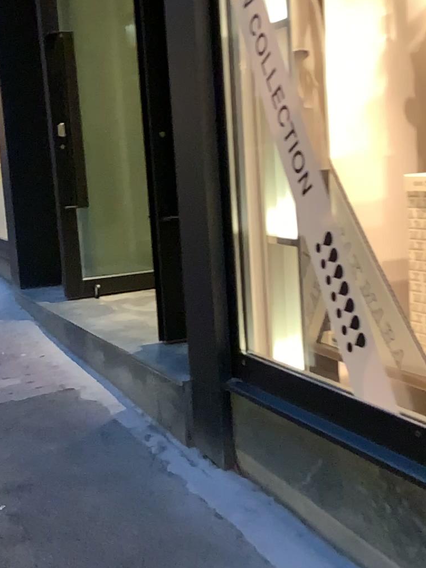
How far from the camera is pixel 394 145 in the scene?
3.26 metres

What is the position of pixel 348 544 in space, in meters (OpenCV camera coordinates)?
(0.37, 0.71, 2.43)

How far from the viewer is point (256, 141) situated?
283 cm

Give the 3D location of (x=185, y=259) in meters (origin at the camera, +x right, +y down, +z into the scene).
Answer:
(-0.10, -0.09, 3.06)

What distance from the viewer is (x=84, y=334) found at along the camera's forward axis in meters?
4.36

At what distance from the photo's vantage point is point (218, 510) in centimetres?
276

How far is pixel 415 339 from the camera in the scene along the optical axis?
299 centimetres

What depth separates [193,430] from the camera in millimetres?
3198

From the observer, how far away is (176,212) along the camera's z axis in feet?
10.2

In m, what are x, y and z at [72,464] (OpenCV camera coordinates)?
(-0.51, 0.65, 3.17)

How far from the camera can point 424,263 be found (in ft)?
9.99

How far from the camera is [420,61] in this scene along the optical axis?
3.17 meters
